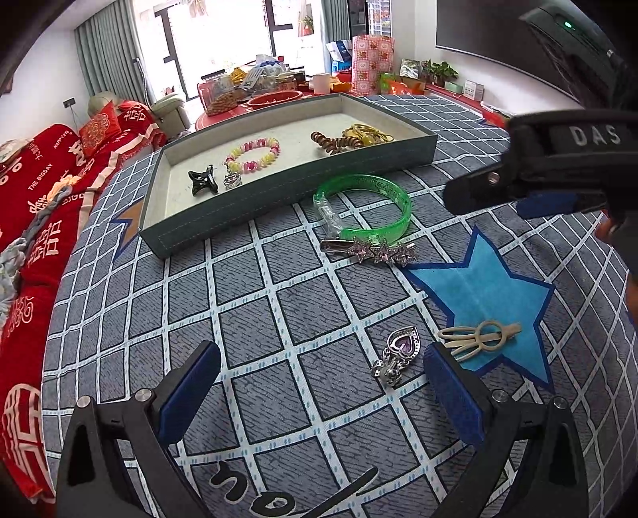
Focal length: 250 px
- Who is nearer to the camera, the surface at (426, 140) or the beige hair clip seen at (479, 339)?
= beige hair clip seen at (479, 339)
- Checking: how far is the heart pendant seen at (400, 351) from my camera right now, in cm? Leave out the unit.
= 11.8
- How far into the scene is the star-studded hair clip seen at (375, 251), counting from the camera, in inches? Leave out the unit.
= 6.1
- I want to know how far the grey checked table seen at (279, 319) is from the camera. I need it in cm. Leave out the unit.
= 13.8
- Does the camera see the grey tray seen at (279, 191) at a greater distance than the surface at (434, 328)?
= yep
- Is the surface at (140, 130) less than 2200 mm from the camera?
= yep
